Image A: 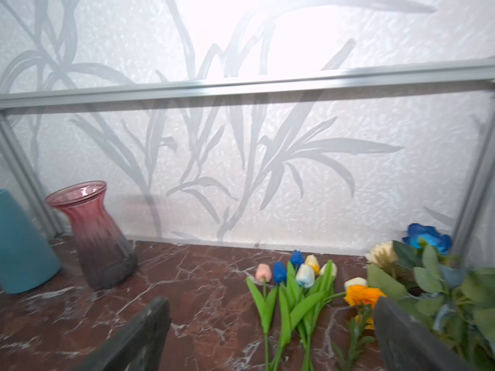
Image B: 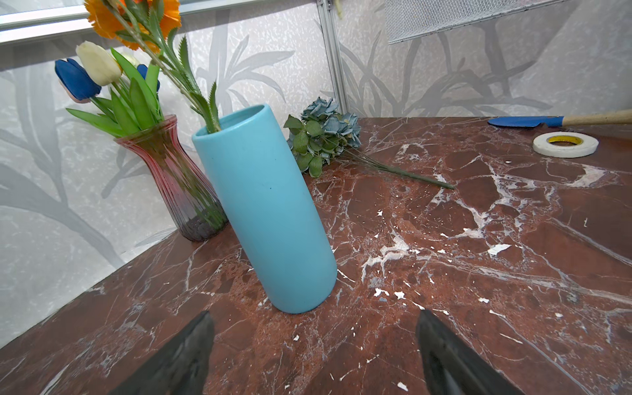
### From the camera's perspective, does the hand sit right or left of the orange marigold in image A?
left

